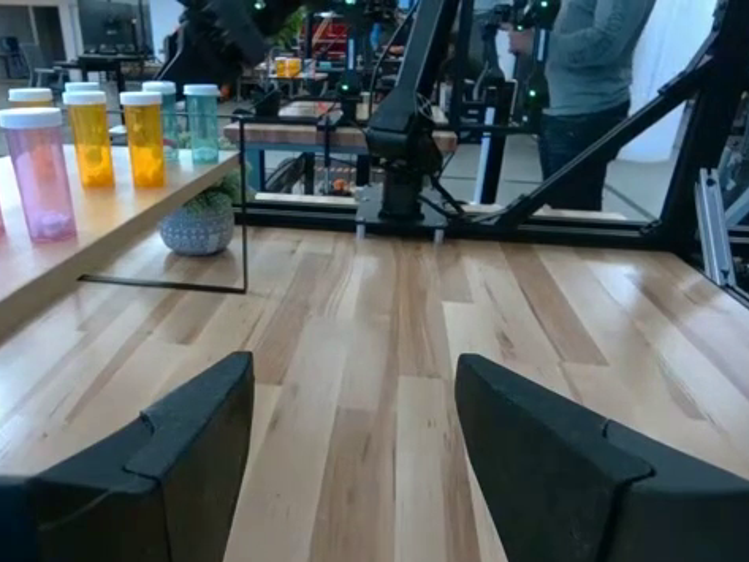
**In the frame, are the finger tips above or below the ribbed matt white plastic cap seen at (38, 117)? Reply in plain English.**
In the frame, the finger tips are below the ribbed matt white plastic cap seen at (38, 117).

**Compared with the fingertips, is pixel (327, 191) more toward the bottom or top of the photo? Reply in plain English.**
Pixel (327, 191) is closer to the top edge than the fingertips.

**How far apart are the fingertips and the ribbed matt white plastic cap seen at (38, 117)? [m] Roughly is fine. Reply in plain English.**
Straight-line range from the fingertips to the ribbed matt white plastic cap seen at (38, 117): 0.21 metres.

